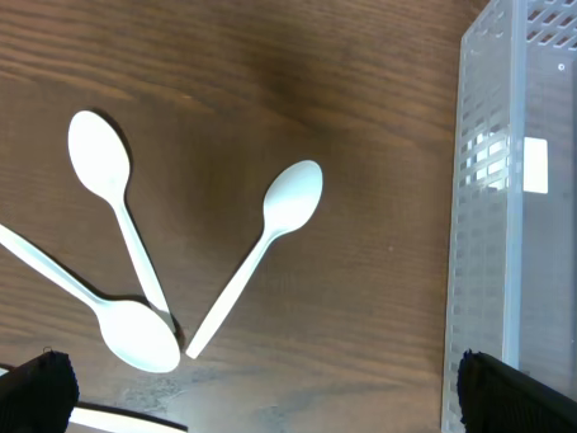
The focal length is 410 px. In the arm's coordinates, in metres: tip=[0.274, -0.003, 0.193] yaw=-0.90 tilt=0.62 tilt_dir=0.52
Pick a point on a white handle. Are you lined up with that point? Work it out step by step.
White handle: pixel (231, 291)
Going straight down, the gripper lands at: (230, 319)
Offset right in the picture ≈ 0.001 m
Offset up in the picture ≈ 0.020 m
Picture right, in the arm's axes = (cos(yaw), sin(yaw)) = (cos(-0.90), sin(-0.90)) = (0.622, -0.783)
Picture up, in the arm's axes = (-sin(yaw), cos(yaw)) = (0.783, 0.622)
Move = offset right × picture right + offset up × picture up = 0.001 × (0.622, -0.783) + 0.020 × (0.783, 0.622) = (0.016, 0.012) m
Target = tip + move = (0.274, -0.003) + (0.016, 0.012) = (0.290, 0.009) m
Length of the move = √(0.016² + 0.012²) = 0.02000 m
Lined up (within 0.02 m)? 0.02000 ≥ 0.02, so no
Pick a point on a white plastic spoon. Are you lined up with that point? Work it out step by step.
White plastic spoon: pixel (293, 192)
Going straight down, the gripper lands at: (230, 319)
Offset right in the picture ≈ 0.045 m
Offset up in the picture ≈ 0.094 m
Picture right, in the arm's axes = (cos(yaw), sin(yaw)) = (cos(-0.90), sin(-0.90)) = (0.622, -0.783)
Picture up, in the arm's axes = (-sin(yaw), cos(yaw)) = (0.783, 0.622)
Move = offset right × picture right + offset up × picture up = 0.045 × (0.622, -0.783) + 0.094 × (0.783, 0.622) = (0.102, 0.023) m
Target = tip + move = (0.274, -0.003) + (0.102, 0.023) = (0.376, 0.020) m
Length of the move = √(0.102² + 0.023²) = 0.105 m
Lined up (within 0.02 m)? 0.105 ≥ 0.02, so no
